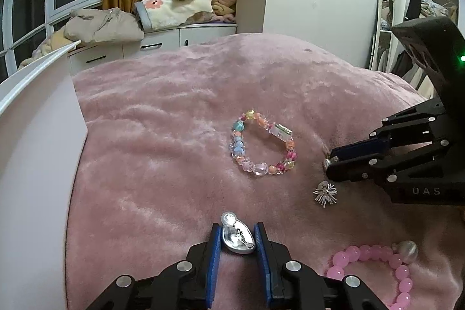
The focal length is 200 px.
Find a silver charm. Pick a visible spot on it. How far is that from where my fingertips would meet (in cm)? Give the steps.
Where the fingertips would meet: at (234, 231), depth ≈ 13.1 cm
Silver charm: at (236, 238), depth ≈ 11.4 cm
Ahead = object depth − fingertip depth = 11.4 − 13.1 = -1.7 cm
Right of the fingertips ≈ 0.1 cm
Down from the fingertips ≈ 0.0 cm
Straight-line distance = √(ahead² + right² + down²) = √((-1.7)² + 0.1² + 0.0²) = 1.7 cm
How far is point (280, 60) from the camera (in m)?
0.25
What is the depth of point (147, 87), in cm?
21.7
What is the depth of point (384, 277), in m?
0.10
